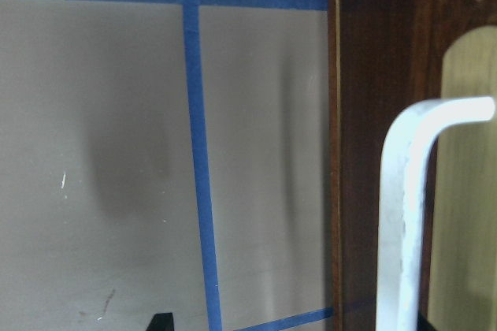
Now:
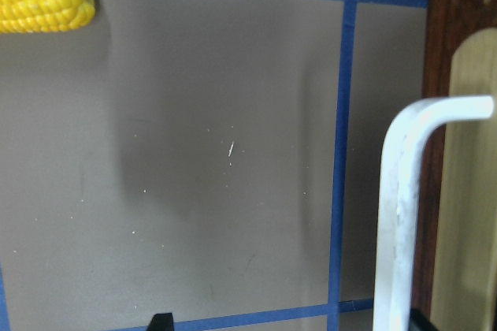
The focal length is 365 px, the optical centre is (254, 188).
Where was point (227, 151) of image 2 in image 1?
[59, 183]
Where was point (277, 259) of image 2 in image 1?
[141, 296]
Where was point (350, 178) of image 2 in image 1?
[216, 199]
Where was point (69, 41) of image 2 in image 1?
out of view
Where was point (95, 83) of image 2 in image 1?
out of view
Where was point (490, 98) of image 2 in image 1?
moved
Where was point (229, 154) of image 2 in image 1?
[62, 186]
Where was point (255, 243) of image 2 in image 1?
[111, 281]
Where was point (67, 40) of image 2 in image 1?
out of view
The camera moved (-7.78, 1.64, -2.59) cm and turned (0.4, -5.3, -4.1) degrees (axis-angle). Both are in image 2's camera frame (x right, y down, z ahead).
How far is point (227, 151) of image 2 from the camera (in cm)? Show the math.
Match in image 1: (59, 183)
Lens distortion: small
Without the rotation = (59, 183) rotated by (-0.4, 5.3, 4.1) degrees = (101, 174)
Parallax in x = 101 - 227 = -126 px
Pixels from centre = 101 - 254 = -153 px
Depth = (focal length · move right - pixels from centre · move ahead) / parallax = (365 · (-7.78) - (-153) · (-2.59)) / (-126) = (-2839.7 - 396.27) / (-126) = -3235.97 / (-126) = 25.7 cm
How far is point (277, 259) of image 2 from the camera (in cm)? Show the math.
Match in image 1: (141, 296)
Lens distortion: small
Without the rotation = (141, 296) rotated by (-0.4, 5.3, 4.1) degrees = (170, 289)
Parallax in x = 170 - 277 = -107 px
Pixels from centre = 170 - 254 = -84 px
Depth = (focal length · move right - pixels from centre · move ahead) / parallax = (365 · (-7.78) - (-84) · (-2.59)) / (-107) = (-2839.7 - 217.56) / (-107) = -3057.26 / (-107) = 28.6 cm
